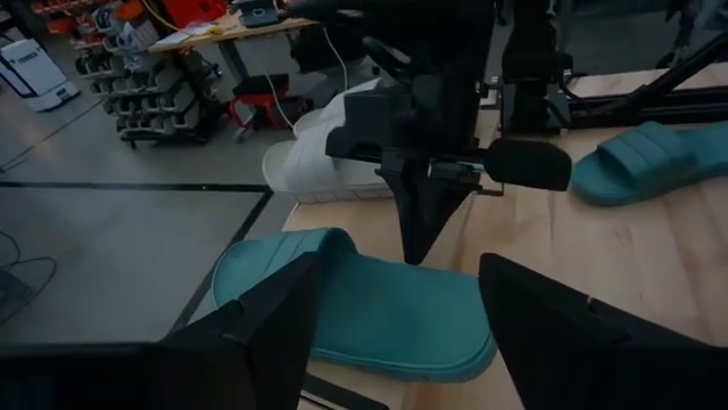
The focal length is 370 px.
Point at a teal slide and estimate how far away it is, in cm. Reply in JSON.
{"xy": [403, 329], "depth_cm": 27.3}
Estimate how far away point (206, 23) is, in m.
2.411
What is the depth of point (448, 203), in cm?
28.2
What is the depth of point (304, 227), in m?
0.418
